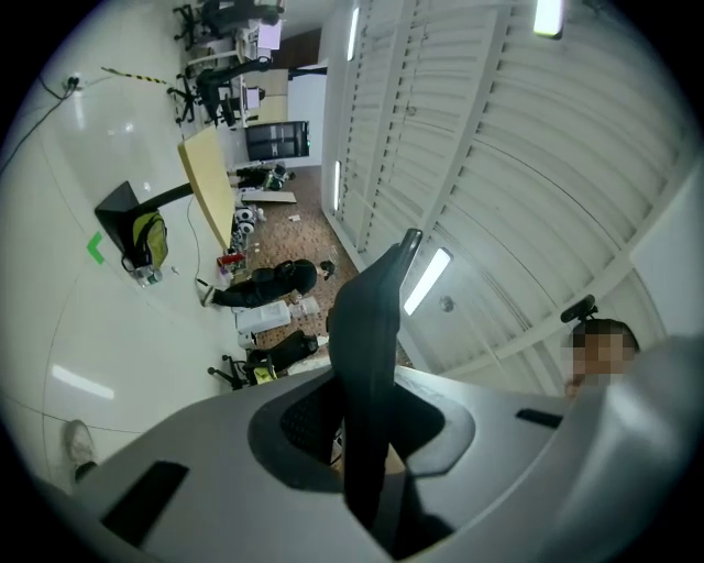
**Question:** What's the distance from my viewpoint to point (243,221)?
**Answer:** 3703 mm, roughly.

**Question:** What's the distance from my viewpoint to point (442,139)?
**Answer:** 1439 mm, roughly.

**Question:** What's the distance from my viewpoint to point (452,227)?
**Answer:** 1788 mm, roughly.

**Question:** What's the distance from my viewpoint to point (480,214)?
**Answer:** 1429 mm, roughly.

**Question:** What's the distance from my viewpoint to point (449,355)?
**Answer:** 2327 mm, roughly.

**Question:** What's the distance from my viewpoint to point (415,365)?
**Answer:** 2603 mm, roughly.

